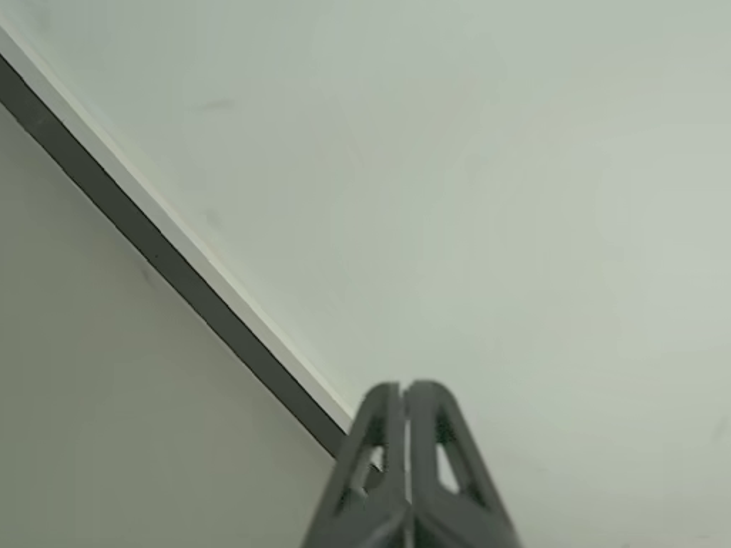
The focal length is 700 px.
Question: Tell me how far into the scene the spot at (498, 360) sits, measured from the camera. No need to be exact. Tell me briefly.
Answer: Maybe 80cm.

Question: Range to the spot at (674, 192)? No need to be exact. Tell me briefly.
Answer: Close to 68cm.

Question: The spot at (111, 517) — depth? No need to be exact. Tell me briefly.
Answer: About 60cm from the camera.

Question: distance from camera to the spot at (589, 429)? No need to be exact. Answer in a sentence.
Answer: It's roughly 82cm from the lens.

